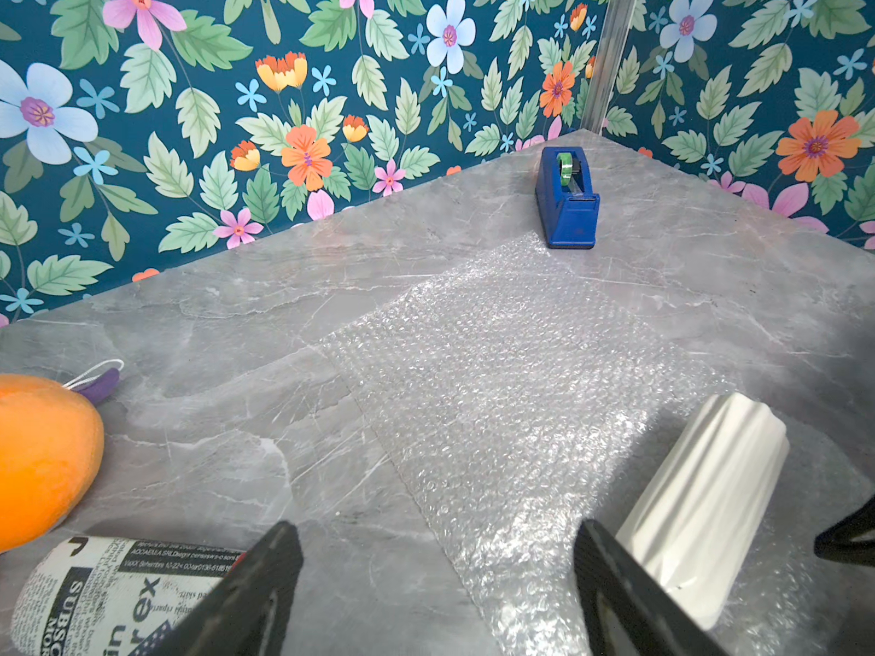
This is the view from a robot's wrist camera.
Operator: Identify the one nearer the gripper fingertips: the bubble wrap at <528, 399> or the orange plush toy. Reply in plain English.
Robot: The bubble wrap is nearest.
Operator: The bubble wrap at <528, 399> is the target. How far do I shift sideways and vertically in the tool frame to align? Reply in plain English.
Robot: Go 3.0 inches to the right and 4.8 inches down.
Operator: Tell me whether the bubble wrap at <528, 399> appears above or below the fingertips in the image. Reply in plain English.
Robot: The bubble wrap at <528, 399> appears above the fingertips in the image.
